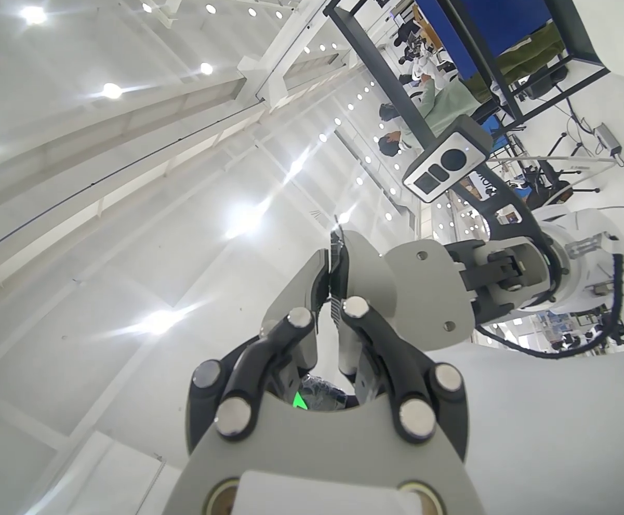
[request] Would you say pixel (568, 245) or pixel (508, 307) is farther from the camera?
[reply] Pixel (568, 245).
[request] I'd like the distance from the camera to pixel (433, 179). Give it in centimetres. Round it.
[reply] 20 centimeters.
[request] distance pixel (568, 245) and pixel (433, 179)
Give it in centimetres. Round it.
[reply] 12 centimeters.
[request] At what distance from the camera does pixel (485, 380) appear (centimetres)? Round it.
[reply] 34 centimeters.
